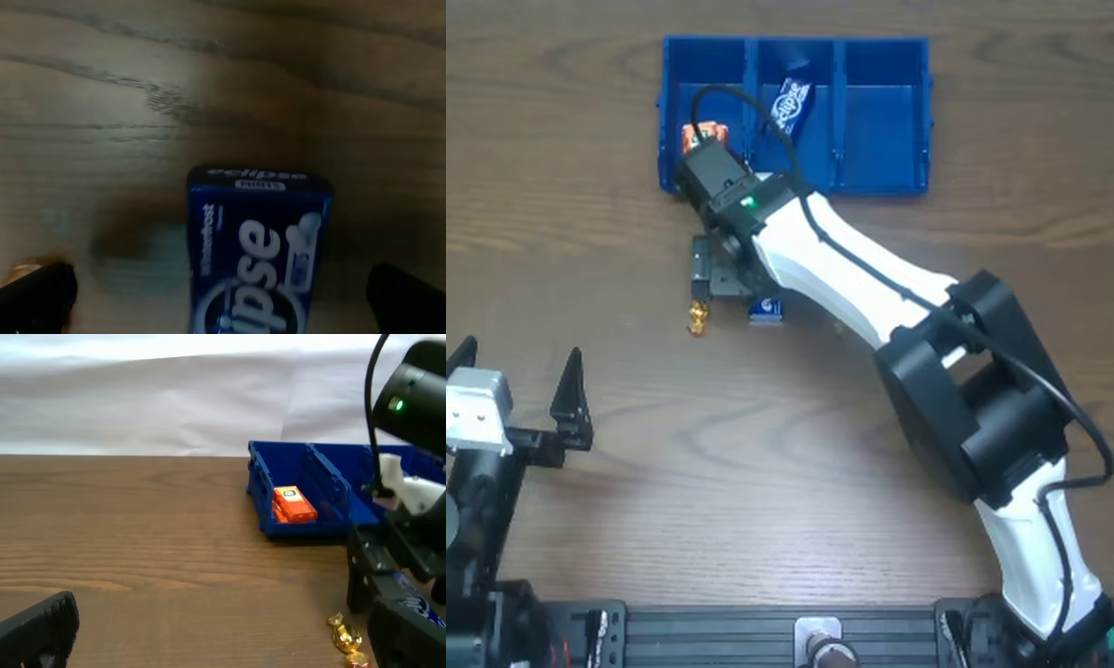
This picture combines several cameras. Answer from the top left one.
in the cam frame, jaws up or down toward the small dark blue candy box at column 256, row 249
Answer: up
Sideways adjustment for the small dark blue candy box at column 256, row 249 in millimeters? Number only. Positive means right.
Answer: 8
